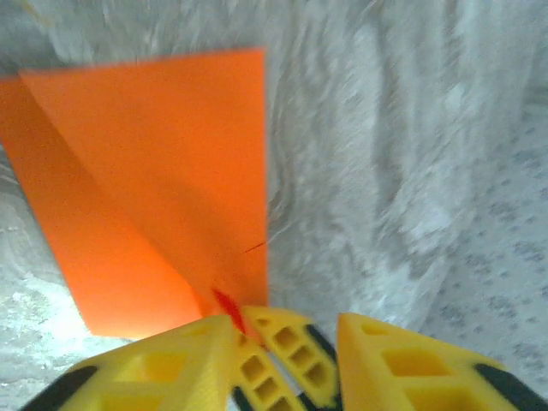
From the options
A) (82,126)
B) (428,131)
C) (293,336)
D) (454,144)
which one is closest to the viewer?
(82,126)

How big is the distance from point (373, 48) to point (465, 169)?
1.061 ft

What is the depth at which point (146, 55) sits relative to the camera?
11.5 centimetres

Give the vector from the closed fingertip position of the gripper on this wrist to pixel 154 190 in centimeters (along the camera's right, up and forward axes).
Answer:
(-5.0, 4.1, 4.0)

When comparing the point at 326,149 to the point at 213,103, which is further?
the point at 326,149

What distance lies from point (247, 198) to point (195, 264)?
0.042 m

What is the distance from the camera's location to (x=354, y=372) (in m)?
0.073

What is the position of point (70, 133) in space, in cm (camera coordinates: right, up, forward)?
(-6.6, 2.3, 10.5)

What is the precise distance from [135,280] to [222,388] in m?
0.077

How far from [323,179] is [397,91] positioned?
0.314 ft

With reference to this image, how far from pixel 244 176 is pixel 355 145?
101 millimetres

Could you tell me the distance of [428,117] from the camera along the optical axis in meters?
0.307

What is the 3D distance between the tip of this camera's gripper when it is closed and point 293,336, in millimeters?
91

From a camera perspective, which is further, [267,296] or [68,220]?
[267,296]

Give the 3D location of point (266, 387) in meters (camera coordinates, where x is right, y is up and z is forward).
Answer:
(-0.006, -0.090, 0.166)

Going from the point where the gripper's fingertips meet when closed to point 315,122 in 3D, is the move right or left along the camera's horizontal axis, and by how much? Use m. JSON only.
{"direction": "right", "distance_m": 0.020}

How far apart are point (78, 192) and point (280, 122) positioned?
9.9 centimetres

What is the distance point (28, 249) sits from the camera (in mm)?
109

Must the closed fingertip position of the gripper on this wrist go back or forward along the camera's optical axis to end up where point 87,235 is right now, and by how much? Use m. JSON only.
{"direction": "forward", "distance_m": 0.027}

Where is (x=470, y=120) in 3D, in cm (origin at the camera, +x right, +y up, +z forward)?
(23.1, 10.3, 40.0)

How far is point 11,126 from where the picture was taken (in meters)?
0.095

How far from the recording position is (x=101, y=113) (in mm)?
110

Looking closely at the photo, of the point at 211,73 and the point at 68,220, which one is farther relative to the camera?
the point at 211,73

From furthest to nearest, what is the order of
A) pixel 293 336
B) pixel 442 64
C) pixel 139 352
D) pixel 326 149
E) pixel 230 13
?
pixel 442 64 → pixel 326 149 → pixel 293 336 → pixel 230 13 → pixel 139 352

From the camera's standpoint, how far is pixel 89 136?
10.9cm

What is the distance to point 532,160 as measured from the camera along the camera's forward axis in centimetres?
65.1

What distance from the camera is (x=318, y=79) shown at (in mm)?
181
